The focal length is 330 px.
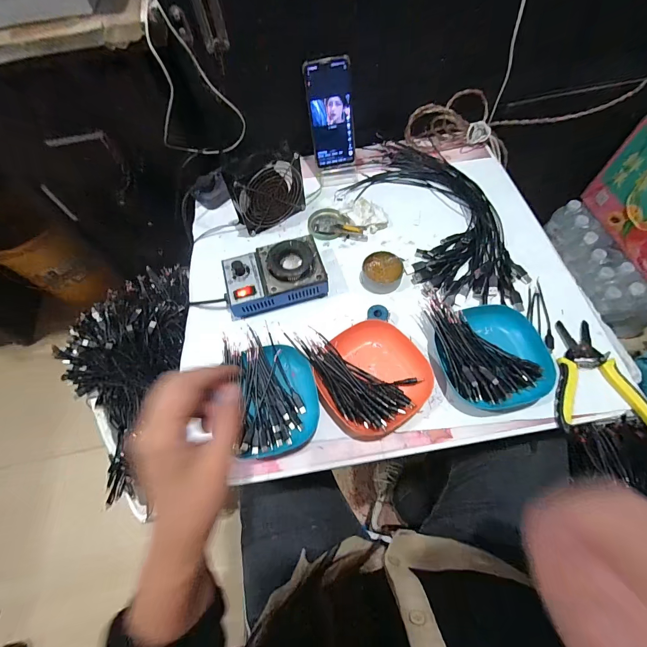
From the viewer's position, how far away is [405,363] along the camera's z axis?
457mm

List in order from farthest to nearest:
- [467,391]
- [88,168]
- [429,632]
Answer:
[88,168], [467,391], [429,632]

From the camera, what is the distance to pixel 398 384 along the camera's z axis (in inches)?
17.69

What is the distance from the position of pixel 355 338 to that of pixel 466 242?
0.841ft

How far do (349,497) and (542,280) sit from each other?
0.66 meters

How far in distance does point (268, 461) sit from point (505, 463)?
0.35 meters

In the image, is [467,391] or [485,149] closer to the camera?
[467,391]

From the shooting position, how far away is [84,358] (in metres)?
0.73

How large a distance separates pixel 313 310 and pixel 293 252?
9.3cm

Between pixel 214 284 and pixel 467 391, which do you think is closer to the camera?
pixel 467 391

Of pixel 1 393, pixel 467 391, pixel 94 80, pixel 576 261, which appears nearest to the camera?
pixel 467 391

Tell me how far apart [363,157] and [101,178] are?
1.674ft

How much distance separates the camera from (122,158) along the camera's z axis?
1.962ft

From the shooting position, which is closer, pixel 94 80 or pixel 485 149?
pixel 94 80

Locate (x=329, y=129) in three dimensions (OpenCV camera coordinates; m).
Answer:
(0.010, -0.349, 0.600)

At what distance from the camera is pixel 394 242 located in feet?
1.87

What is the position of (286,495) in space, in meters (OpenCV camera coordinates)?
(-0.056, 0.256, 0.498)

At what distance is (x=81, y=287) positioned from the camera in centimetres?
110.8

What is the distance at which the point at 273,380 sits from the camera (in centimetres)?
45.3

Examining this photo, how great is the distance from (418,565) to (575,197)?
3.401ft

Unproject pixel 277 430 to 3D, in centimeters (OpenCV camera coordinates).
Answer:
(-5.8, 13.6, 42.5)

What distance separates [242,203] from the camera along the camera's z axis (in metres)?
0.55

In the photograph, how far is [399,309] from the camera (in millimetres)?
515
